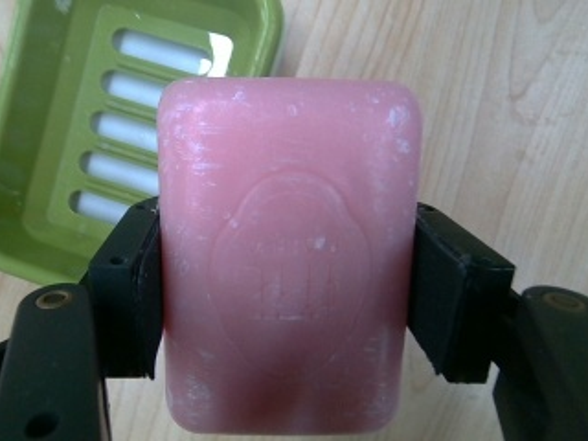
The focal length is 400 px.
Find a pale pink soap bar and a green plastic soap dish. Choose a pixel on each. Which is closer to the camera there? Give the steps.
Pale pink soap bar: pixel (289, 160), depth ~ 7.2 cm
Green plastic soap dish: pixel (100, 50), depth ~ 16.0 cm
Comparison: 7.2 < 16.0
Closer: pale pink soap bar
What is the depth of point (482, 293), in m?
0.066
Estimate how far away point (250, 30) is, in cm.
14.1
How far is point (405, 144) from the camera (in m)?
0.072
